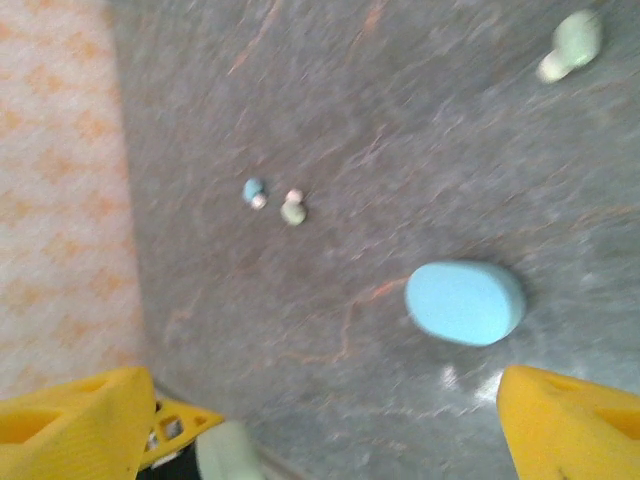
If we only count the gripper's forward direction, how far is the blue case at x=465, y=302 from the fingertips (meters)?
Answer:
About 0.094m along the axis.
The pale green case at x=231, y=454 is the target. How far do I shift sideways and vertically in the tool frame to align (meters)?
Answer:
Move the gripper 0.044m left and 0.101m down.
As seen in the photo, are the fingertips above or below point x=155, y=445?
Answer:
The fingertips appear above point x=155, y=445 in the photo.
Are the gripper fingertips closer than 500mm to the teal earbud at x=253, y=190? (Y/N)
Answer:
Y
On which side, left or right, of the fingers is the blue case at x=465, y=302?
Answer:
Confirmed: right.
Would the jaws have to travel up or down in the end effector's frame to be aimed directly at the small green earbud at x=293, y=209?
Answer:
Shift down.
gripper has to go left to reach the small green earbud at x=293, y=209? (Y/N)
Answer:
Y
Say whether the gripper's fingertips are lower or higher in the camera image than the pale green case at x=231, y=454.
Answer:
The gripper's fingertips are higher in the camera image.
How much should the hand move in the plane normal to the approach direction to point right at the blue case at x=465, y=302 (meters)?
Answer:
The alignment correction needed for the blue case at x=465, y=302 in the gripper frame is 0.071m right and 0.044m down.
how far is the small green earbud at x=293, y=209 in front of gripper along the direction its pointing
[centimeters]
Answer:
Roughly 22.4cm.
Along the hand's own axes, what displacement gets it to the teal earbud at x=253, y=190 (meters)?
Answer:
Move the gripper 0.064m left, 0.045m down and 0.269m forward.
